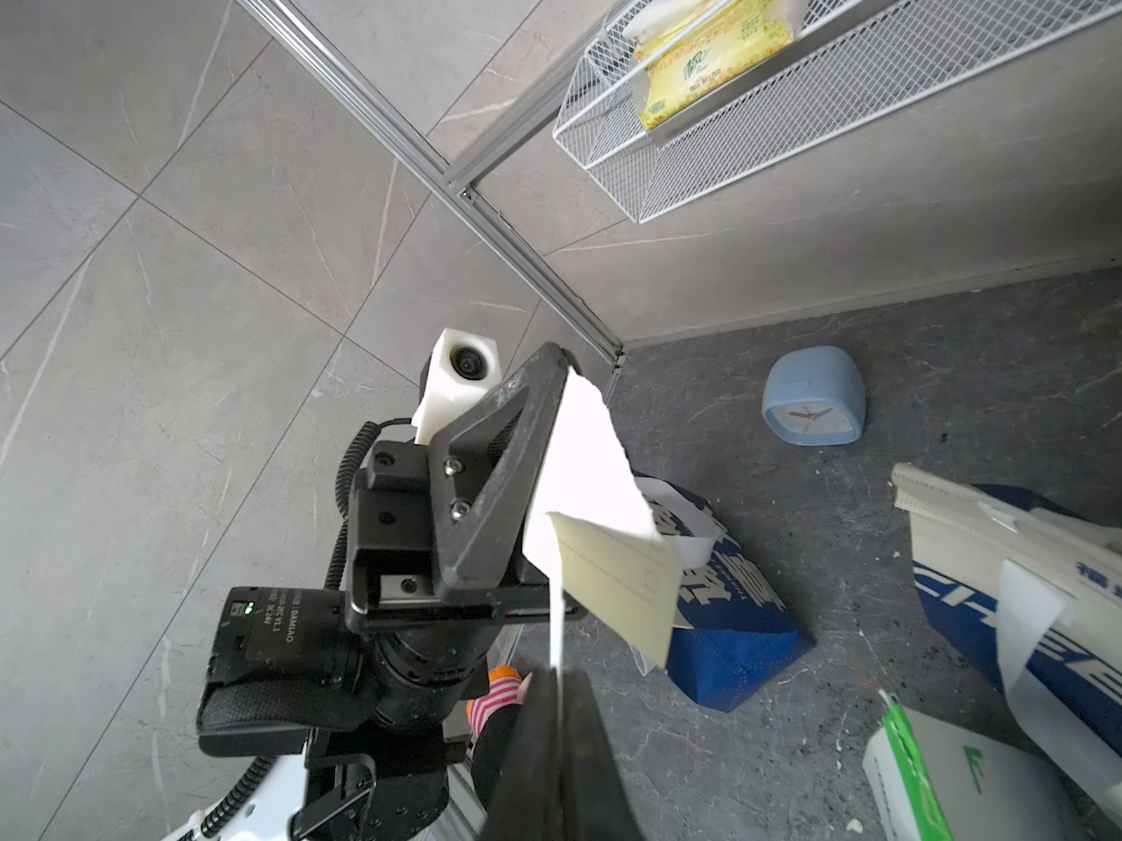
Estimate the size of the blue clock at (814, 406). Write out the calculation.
Actual size ≈ 10.5 cm
Edges: (814, 347), (814, 446)
Size in the image = 446 - 347 = 99 px
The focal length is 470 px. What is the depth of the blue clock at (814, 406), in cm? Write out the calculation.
Depth = focal length × actual size / size in the image = 470 × 10.5 / 99 = 49.8 cm
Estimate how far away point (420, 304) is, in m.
0.734
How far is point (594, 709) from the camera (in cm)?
7.9
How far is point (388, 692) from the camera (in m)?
0.202
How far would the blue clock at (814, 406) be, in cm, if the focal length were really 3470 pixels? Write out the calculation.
Depth = focal length × actual size / size in the image = 3470 × 10.5 / 99 = 368.0 cm
